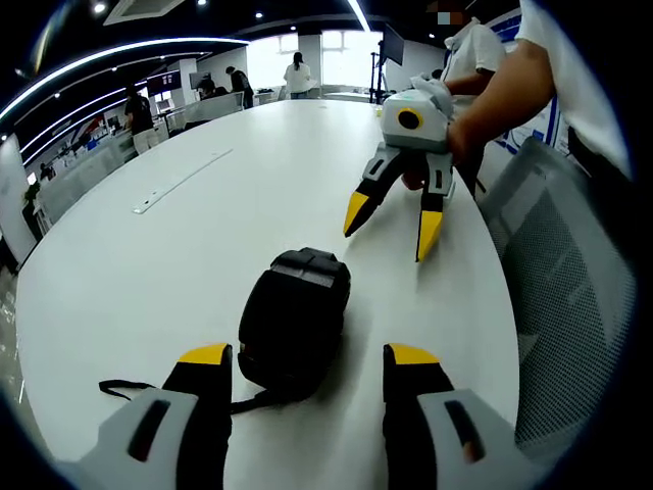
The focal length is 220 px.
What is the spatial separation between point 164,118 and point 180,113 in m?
0.25

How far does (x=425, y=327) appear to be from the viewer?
0.530 ft

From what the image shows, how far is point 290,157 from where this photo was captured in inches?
16.80

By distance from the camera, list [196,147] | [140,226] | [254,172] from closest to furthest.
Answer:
[140,226] → [254,172] → [196,147]

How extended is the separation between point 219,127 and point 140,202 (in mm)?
641

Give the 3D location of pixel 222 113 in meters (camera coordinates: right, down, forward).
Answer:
(-0.909, -1.287, 1.621)

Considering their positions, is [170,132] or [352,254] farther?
[170,132]

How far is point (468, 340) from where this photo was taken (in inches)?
5.77

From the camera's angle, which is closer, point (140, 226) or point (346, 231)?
point (346, 231)

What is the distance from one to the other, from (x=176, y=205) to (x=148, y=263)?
0.14 m

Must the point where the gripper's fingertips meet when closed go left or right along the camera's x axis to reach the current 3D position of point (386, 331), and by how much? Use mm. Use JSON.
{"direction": "right", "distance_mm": 53}

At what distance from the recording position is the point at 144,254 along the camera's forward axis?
0.724 feet

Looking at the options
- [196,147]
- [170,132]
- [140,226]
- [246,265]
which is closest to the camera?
[246,265]

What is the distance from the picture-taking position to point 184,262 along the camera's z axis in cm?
21.3

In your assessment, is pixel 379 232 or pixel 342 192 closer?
pixel 379 232

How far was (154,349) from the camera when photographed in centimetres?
13.6

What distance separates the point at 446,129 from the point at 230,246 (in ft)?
0.91

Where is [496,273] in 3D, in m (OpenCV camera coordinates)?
(0.224, 0.031, 0.200)

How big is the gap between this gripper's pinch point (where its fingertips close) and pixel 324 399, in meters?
0.05

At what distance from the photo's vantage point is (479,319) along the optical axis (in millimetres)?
160

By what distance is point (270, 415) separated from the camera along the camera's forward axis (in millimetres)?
113

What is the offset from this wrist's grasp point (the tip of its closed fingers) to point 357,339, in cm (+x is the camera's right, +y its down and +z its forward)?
(2.8, 1.3, 4.2)

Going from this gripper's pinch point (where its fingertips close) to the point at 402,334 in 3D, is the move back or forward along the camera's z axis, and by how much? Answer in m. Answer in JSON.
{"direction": "forward", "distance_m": 0.043}

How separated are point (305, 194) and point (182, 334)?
24.6 cm

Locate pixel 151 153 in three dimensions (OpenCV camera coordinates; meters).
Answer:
(-0.677, -0.386, 0.617)

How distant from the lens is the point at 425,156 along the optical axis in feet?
0.69

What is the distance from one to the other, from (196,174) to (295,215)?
0.951 ft
